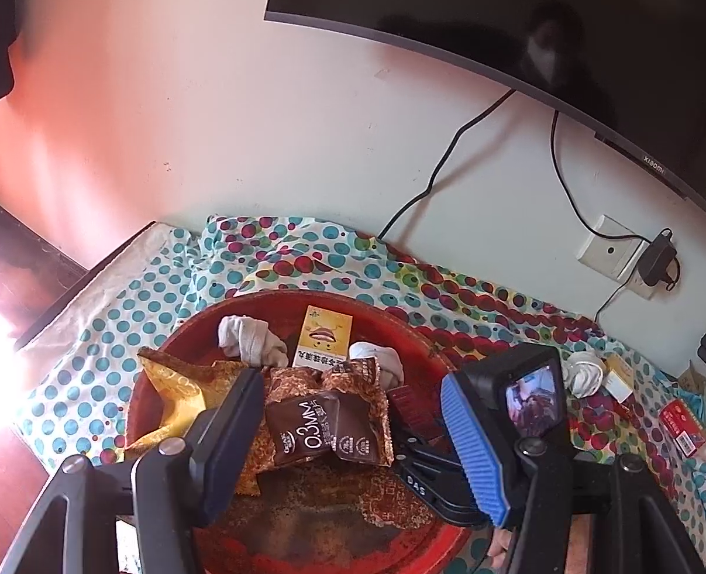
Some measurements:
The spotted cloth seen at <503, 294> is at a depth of 542 millimeters.
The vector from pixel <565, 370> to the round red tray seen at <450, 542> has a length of 292 millimeters.
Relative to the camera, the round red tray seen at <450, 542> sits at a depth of 234 millimeters.
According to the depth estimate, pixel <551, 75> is 274 millimeters from the camera.
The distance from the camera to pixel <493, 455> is 73 millimeters.
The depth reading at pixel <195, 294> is 522 millimeters.
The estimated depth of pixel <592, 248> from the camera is 451 millimeters.
